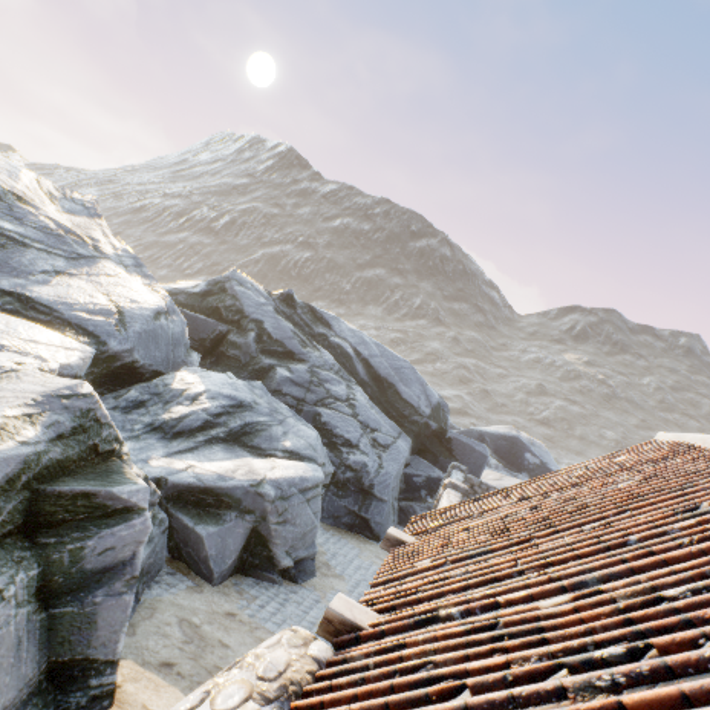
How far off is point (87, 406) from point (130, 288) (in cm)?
922

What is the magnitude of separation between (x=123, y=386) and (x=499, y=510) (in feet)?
32.9

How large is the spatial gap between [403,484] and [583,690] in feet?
60.7

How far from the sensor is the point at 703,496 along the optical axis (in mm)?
4423

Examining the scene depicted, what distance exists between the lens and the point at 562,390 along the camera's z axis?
79730 mm

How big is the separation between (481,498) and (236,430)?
6.87 meters

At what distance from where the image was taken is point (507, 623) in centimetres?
304

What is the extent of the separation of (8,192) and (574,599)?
53.8 feet

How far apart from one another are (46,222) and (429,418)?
16.5m

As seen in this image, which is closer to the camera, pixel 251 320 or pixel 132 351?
pixel 132 351

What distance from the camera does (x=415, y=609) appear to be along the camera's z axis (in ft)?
12.4

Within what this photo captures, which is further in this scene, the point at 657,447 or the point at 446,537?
the point at 657,447

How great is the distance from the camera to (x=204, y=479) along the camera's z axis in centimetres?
991

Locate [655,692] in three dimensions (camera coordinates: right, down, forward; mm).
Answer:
(1203, 1366, 1949)

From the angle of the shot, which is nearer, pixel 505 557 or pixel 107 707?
pixel 505 557

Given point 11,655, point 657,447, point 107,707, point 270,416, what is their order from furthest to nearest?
point 270,416 > point 657,447 > point 107,707 > point 11,655

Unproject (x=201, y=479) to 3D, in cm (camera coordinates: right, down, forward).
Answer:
(-326, 266, 988)

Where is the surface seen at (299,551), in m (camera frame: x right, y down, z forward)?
(-1.35, 4.71, 11.17)

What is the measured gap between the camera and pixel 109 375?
39.5 ft

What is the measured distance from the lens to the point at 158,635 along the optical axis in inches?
280

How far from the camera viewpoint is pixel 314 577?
38.0ft

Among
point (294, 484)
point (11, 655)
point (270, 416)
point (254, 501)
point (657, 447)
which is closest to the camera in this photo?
point (11, 655)

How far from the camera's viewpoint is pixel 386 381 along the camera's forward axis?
2271cm
